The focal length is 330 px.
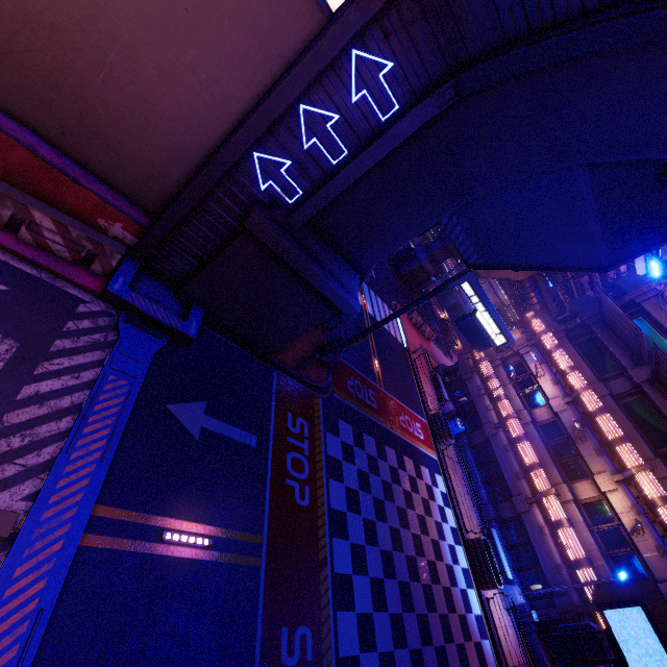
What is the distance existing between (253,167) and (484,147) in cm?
541

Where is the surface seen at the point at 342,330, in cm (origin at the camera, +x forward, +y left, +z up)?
(1914, -51, 15)

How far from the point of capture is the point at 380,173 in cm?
830

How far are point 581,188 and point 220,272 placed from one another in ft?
32.7

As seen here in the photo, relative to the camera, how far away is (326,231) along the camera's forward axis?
934cm

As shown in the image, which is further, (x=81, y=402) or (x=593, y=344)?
(x=593, y=344)

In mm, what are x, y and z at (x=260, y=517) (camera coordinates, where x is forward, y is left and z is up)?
(8914, 1964, -4917)

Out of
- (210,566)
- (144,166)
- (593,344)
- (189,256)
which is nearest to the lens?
(210,566)

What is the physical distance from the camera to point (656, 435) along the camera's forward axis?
62.2ft

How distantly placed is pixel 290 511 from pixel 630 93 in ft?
39.2

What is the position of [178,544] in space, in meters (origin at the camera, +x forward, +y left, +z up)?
(7.04, 3.27, -4.46)

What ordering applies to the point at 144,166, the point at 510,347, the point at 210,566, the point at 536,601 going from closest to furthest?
1. the point at 210,566
2. the point at 144,166
3. the point at 536,601
4. the point at 510,347

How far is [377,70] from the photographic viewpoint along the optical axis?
677 cm

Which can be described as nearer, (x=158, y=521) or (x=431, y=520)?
(x=158, y=521)

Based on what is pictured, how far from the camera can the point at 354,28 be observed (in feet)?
20.1

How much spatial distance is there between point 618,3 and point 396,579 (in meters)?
15.5

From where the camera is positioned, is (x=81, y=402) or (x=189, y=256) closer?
(x=81, y=402)

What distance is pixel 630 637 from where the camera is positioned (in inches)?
189

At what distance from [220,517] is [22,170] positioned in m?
9.18

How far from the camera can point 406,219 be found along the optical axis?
30.3 ft

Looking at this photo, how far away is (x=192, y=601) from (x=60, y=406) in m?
4.71

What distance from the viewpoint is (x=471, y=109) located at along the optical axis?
7.16m

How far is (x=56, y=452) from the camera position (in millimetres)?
6180
